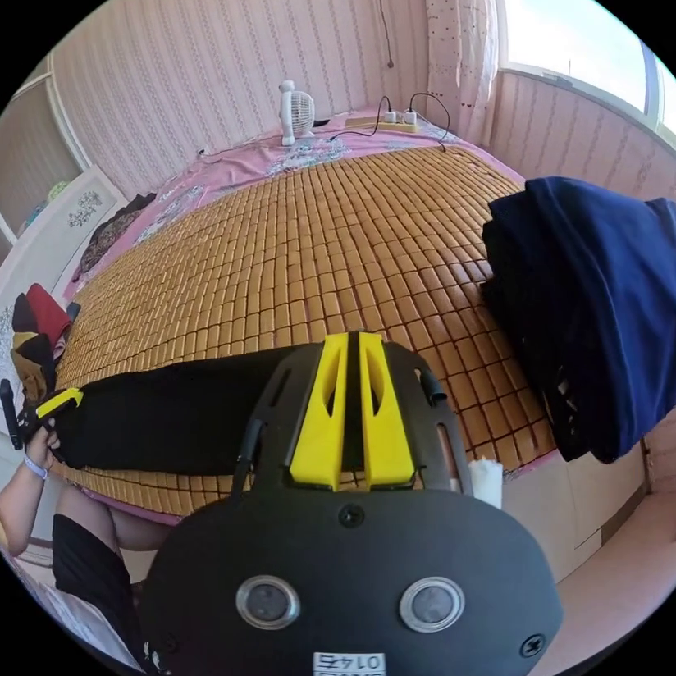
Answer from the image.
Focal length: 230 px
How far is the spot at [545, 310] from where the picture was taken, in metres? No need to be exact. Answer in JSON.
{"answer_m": 0.12}

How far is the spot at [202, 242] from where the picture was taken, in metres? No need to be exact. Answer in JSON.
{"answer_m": 0.46}

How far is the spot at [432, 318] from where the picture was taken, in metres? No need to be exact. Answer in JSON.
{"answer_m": 0.25}

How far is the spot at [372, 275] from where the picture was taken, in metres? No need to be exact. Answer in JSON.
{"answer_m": 0.30}

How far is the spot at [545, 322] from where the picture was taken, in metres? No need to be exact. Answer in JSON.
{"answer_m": 0.12}

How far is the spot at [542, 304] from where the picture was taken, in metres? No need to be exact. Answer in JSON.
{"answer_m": 0.12}

